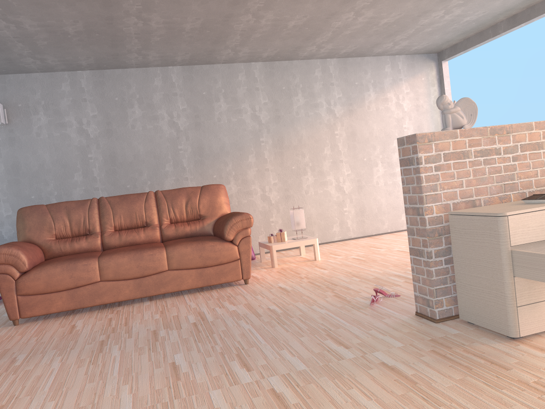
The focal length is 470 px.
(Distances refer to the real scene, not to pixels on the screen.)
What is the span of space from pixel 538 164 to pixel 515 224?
812 millimetres

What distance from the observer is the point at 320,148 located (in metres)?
6.34

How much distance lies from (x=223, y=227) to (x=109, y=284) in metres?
1.09

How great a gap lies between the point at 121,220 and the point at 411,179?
9.94 ft

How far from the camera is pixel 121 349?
2.84 meters

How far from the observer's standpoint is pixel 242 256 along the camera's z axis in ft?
14.0

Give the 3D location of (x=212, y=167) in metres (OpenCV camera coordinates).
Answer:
(-0.75, -0.47, 5.95)

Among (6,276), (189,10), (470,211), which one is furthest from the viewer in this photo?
(189,10)

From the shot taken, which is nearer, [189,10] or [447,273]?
[447,273]

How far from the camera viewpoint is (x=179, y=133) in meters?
5.83

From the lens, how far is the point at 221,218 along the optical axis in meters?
4.70

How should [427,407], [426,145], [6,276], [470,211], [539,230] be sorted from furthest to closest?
[6,276]
[426,145]
[470,211]
[539,230]
[427,407]

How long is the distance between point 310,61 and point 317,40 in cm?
82

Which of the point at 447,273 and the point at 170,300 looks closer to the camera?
the point at 447,273

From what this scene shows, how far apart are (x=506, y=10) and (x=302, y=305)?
4162 millimetres

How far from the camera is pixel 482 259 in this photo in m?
2.35

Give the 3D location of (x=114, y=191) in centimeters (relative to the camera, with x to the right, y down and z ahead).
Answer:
(-189, -16, 563)

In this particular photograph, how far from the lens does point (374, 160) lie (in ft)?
21.5

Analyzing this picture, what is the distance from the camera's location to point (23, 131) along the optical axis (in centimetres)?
536

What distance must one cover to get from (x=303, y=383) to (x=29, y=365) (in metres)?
1.72

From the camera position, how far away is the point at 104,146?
5.59 meters

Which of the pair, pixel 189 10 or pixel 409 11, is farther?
pixel 409 11

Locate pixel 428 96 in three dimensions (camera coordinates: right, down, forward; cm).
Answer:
(225, -155, 678)
